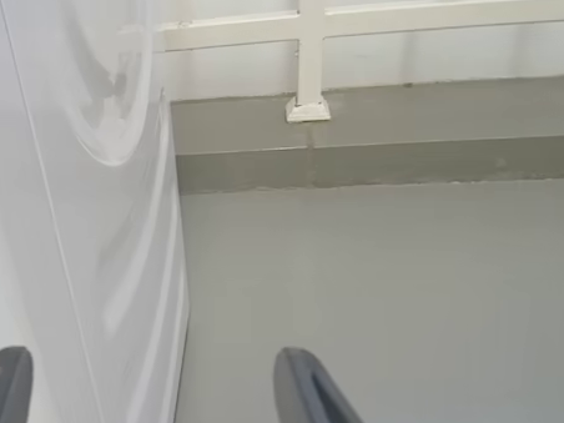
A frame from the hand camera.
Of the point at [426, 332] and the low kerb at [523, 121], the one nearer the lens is the point at [426, 332].
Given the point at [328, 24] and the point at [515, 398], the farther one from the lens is the point at [328, 24].
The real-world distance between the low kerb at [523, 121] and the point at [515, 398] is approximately 52.8 cm.
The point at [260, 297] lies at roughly 77.8 cm from the camera.
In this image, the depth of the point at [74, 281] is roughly 27.4 cm.
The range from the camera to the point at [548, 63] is 115.6 cm.
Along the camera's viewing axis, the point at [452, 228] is 92.8 cm out.
